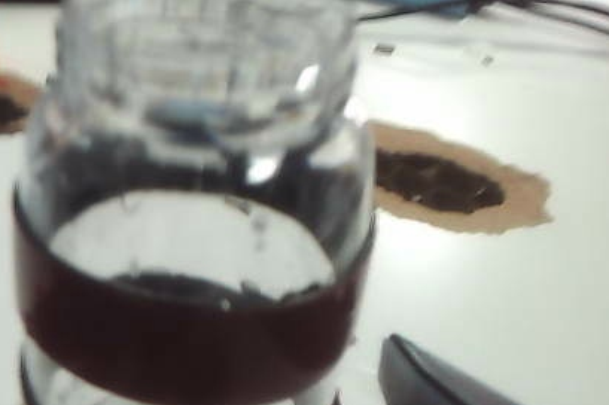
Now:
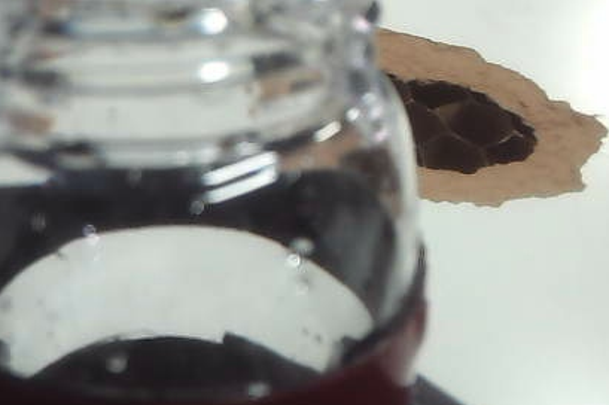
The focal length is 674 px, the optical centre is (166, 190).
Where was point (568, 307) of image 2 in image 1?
[574, 299]
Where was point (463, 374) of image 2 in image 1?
[525, 353]
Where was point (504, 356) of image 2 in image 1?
[546, 338]
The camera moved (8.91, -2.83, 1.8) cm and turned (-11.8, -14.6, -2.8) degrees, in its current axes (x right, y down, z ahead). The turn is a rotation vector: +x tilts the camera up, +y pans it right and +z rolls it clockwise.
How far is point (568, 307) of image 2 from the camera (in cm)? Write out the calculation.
Match in image 1: (574, 299)
Lens distortion: small
Without the rotation = (574, 299) rotated by (11.8, 14.6, 2.8) degrees = (844, 196)
Parallax in x = 844 − 568 = 276 px
Pixels from centre = 844 − 166 = 678 px
Depth = (focal length × move right − pixels from centre × move ahead) / parallax = (674 × 8.91 − 678 × 1.8) / 276 = (6005.34 − 1220.4) / 276 = 4784.94 / 276 = 17.3 cm
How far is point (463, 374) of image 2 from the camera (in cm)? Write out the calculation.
Match in image 1: (525, 353)
Lens distortion: small
Without the rotation = (525, 353) rotated by (11.8, 14.6, 2.8) degrees = (761, 252)
Parallax in x = 761 − 463 = 298 px
Pixels from centre = 761 − 166 = 595 px
Depth = (focal length × move right − pixels from centre × move ahead) / parallax = (674 × 8.91 − 595 × 1.8) / 298 = (6005.34 − 1071) / 298 = 4934.34 / 298 = 16.6 cm
